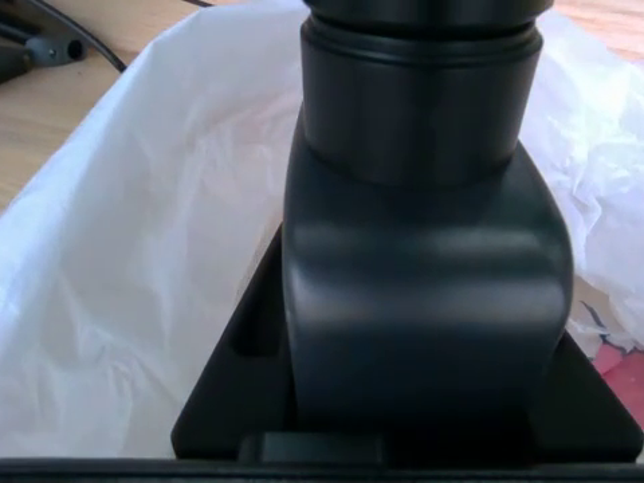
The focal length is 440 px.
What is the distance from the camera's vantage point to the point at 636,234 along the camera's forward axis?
16.2 centimetres

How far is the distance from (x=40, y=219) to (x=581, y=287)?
6.99 inches

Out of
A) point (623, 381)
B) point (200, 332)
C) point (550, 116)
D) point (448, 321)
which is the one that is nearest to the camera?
point (448, 321)

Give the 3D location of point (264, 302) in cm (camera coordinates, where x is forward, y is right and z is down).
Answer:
(8.9, -1.1, 1.2)

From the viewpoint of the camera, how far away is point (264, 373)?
0.249 ft

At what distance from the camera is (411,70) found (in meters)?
0.054

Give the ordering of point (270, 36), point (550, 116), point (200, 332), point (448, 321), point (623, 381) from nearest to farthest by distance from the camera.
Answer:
1. point (448, 321)
2. point (270, 36)
3. point (200, 332)
4. point (623, 381)
5. point (550, 116)

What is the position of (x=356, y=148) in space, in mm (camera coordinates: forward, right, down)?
(61, 5, -13)

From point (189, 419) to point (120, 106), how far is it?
54 millimetres

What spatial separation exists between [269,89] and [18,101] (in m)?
0.309

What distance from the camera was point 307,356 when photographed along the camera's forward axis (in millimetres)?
61

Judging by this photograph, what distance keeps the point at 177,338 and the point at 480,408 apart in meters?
0.080

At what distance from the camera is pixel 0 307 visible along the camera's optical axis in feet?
0.218

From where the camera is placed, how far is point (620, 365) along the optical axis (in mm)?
155

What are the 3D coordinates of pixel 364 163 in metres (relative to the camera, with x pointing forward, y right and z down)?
(0.061, 0.006, -0.011)

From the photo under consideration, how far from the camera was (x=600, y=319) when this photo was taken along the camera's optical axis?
0.164 m

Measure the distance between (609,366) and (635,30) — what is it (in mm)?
234

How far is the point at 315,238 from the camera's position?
0.188 feet

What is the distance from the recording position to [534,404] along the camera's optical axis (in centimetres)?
6.7

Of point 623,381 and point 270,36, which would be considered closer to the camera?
point 270,36

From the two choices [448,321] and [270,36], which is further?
[270,36]

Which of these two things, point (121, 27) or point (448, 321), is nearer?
point (448, 321)

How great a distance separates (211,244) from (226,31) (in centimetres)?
5.4
